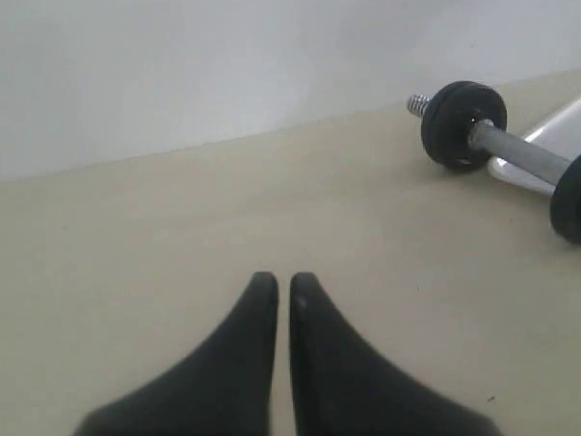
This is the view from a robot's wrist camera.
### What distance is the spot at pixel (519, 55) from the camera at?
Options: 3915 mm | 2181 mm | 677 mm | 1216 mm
677 mm

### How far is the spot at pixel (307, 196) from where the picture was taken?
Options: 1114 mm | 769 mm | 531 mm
531 mm

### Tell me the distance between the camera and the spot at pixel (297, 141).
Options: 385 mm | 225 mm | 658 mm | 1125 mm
658 mm

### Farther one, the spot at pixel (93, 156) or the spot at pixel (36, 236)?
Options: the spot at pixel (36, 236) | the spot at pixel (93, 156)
the spot at pixel (93, 156)

